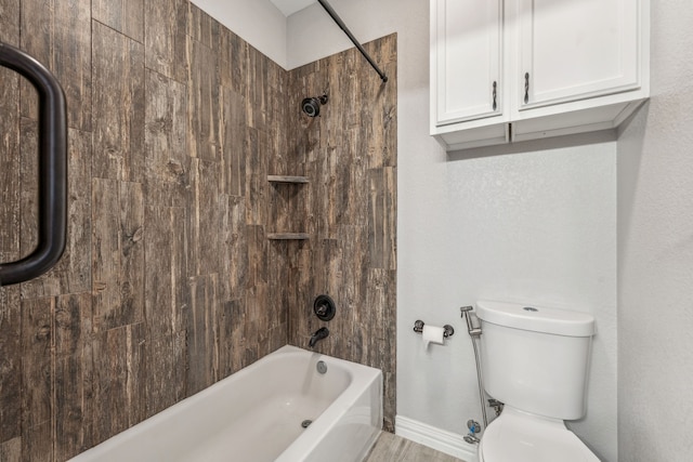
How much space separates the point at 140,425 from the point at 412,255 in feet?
5.10

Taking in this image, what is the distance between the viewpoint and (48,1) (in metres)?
1.06

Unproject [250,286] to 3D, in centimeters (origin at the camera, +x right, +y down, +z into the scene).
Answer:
(-62, 36, 190)

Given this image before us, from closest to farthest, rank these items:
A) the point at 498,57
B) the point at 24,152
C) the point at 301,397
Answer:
the point at 24,152 < the point at 498,57 < the point at 301,397

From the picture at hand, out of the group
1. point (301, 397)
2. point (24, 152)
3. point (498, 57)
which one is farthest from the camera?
point (301, 397)

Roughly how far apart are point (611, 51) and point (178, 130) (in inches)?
72.7

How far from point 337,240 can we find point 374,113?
85cm

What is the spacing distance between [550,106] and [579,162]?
0.38m

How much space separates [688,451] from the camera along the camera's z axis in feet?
2.56

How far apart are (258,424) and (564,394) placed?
163cm

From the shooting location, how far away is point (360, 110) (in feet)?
6.22

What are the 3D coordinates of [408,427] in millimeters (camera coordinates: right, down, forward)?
(372, 1179, 1765)

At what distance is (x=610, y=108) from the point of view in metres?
1.12

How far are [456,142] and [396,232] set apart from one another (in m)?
0.60

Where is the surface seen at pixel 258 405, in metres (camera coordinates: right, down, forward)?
(-0.56, 1.10, 1.87)

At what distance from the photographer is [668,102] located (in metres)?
0.92

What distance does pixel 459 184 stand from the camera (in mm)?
1633

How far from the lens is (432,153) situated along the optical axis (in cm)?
170

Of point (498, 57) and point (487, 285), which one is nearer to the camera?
point (498, 57)

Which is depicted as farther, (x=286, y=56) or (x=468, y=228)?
(x=286, y=56)

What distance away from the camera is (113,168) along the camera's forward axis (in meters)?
1.24

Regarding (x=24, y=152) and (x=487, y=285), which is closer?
(x=24, y=152)

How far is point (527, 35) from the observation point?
1.18 m
